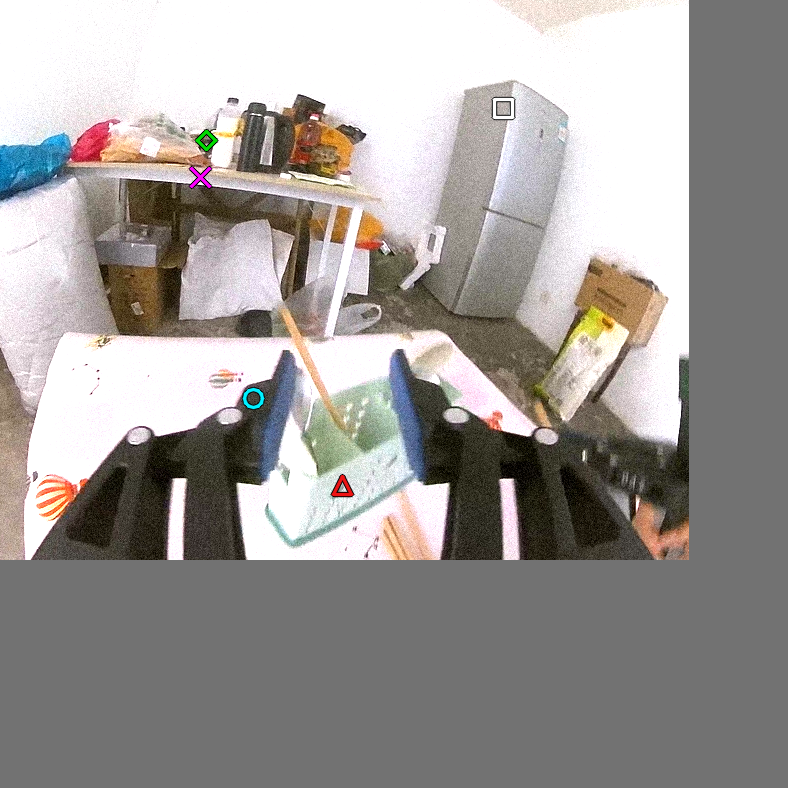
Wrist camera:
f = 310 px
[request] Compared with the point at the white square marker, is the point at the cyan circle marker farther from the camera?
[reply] no
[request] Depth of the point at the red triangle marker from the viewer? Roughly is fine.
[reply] 19 centimeters
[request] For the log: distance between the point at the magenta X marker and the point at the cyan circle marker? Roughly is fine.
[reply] 90 centimeters
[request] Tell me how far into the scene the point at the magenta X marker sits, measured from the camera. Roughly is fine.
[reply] 81 centimeters
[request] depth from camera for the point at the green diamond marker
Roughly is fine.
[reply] 98 centimeters
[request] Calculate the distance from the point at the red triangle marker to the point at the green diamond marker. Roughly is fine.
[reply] 115 centimeters
